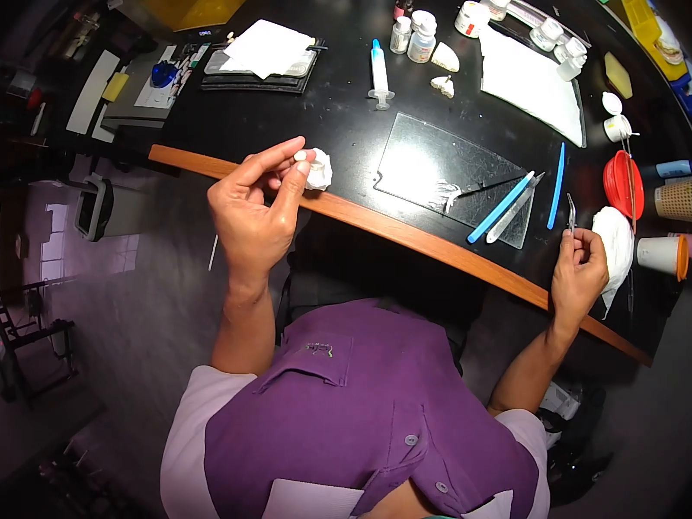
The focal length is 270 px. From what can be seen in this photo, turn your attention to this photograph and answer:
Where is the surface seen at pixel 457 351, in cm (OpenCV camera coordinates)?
(27.1, 22.1, 57.4)

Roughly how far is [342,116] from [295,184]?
0.13 m

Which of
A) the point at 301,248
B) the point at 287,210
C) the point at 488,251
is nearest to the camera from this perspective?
the point at 287,210

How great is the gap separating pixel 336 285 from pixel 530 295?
14.34 inches

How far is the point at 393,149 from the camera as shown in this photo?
281 mm

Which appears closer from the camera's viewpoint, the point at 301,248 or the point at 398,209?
the point at 398,209

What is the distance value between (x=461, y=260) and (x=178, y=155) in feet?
1.25

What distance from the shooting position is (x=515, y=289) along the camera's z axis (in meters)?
0.28

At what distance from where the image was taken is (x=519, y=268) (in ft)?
0.93

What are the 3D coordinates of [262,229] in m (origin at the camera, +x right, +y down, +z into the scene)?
(-0.068, -0.025, 0.208)

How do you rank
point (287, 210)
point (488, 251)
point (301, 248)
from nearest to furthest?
1. point (287, 210)
2. point (488, 251)
3. point (301, 248)

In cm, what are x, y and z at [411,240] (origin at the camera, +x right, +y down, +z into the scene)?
(7.2, -2.2, 28.8)

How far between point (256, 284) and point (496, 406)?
1.404 feet

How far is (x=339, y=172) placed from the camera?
28.7 cm

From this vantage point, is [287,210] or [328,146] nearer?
[287,210]

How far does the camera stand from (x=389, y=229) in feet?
0.94

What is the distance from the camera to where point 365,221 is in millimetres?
287

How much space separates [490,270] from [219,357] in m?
0.36

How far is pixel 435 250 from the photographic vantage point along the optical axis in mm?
286

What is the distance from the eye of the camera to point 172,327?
1.17 meters

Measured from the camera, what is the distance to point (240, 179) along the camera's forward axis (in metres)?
0.20

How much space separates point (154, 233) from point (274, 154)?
1218 millimetres

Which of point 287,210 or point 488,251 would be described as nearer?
point 287,210
